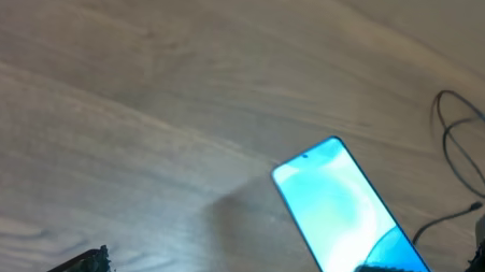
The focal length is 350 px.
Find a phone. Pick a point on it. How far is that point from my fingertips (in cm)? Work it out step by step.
Where the fingertips would meet: pixel (279, 270), depth ≈ 9.5 cm
Phone: pixel (342, 216), depth ≈ 29.8 cm
Forward = object depth − fingertip depth = 29.8 − 9.5 = 20.3 cm
Right of the fingertips ≈ 5.2 cm
Down from the fingertips ≈ 2.6 cm
Total distance = √(forward² + right² + down²) = √(20.3² + 5.2² + 2.6²) = 21.1 cm
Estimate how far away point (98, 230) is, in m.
0.376
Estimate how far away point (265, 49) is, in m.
0.555
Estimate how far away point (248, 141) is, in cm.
48.9
